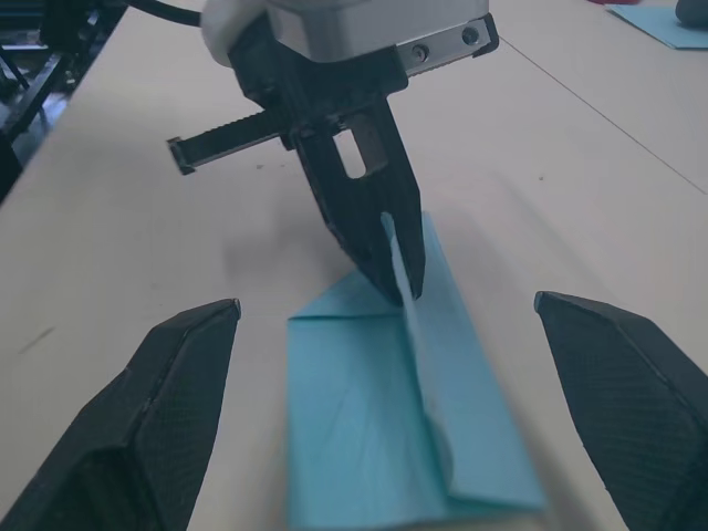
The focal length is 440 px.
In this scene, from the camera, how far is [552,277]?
0.605 feet

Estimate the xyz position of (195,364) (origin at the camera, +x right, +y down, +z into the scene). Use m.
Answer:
(-0.027, 0.017, 0.075)

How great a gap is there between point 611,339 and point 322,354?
0.279 feet

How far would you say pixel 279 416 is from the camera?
13.3cm

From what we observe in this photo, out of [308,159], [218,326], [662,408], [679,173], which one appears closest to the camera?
[662,408]

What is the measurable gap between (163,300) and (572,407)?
136 mm

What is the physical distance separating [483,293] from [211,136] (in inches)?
4.56

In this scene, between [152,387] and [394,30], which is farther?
[394,30]

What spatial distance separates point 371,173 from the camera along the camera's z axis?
0.455 ft

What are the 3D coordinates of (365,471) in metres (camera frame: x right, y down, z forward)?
(0.003, 0.054, 0.111)

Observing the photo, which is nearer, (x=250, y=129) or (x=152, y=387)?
(x=152, y=387)

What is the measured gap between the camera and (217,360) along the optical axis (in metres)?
0.087

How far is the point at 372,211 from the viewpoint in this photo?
0.138 meters

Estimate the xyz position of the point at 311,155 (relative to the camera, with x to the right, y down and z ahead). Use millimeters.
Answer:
(-13, -33, 133)

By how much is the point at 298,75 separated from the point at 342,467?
0.345 ft

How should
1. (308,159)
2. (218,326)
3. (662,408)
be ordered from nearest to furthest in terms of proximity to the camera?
(662,408), (218,326), (308,159)

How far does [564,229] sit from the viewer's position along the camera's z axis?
20.8 centimetres

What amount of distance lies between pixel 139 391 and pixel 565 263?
7.11 inches

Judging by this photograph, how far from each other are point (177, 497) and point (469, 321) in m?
0.108

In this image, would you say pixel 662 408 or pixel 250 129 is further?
pixel 250 129

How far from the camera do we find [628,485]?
0.227 ft

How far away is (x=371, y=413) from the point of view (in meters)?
0.124

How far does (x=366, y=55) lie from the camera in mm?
116
